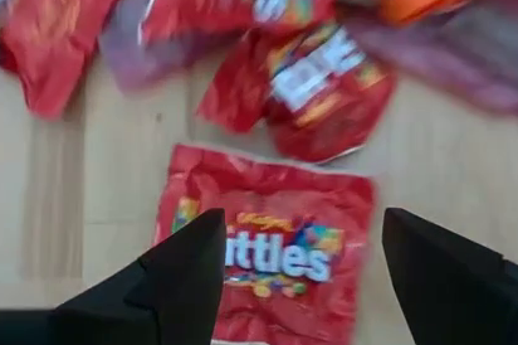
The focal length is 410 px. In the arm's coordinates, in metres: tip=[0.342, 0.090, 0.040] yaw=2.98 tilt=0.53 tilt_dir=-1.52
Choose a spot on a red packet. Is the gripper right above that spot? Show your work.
Red packet: pixel (297, 209)
Where the gripper would land: (310, 218)
Offset right in the image ≈ -0.005 m
Offset up in the image ≈ 0.003 m
Image right, in the arm's axes = (cos(yaw), sin(yaw)) = (cos(2.98), sin(2.98)) = (-0.987, 0.161)
Image up, in the arm's axes = (-sin(yaw), cos(yaw)) = (-0.161, -0.987)
Move = offset right × image right + offset up × image up = -0.005 × (-0.987, 0.161) + 0.003 × (-0.161, -0.987) = (0.004, -0.004) m
Target = tip + move = (0.342, 0.090) + (0.004, -0.004) = (0.346, 0.086) m
Distance to move = √(0.004² + (-0.004)²) = 0.006 m
Lined up (within 0.02 m)? 0.006 < 0.02, so yes
